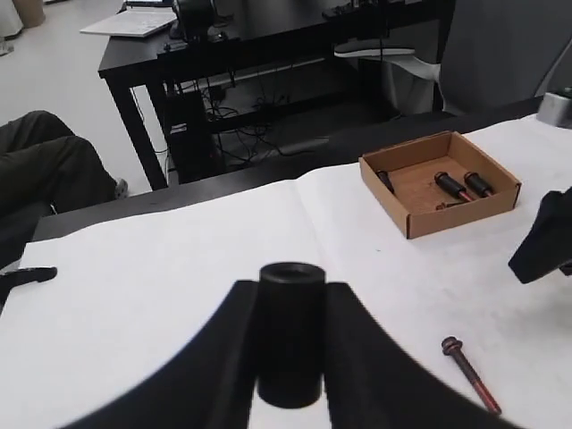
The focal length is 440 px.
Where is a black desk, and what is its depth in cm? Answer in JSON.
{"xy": [223, 54], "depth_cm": 135.6}
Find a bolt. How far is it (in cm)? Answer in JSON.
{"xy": [469, 373], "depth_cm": 40.4}
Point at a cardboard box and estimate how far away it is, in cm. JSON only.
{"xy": [415, 186], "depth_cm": 64.1}
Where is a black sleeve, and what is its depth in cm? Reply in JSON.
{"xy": [291, 332], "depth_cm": 10.8}
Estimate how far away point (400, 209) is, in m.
0.551
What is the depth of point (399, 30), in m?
1.484
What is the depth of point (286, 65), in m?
2.919
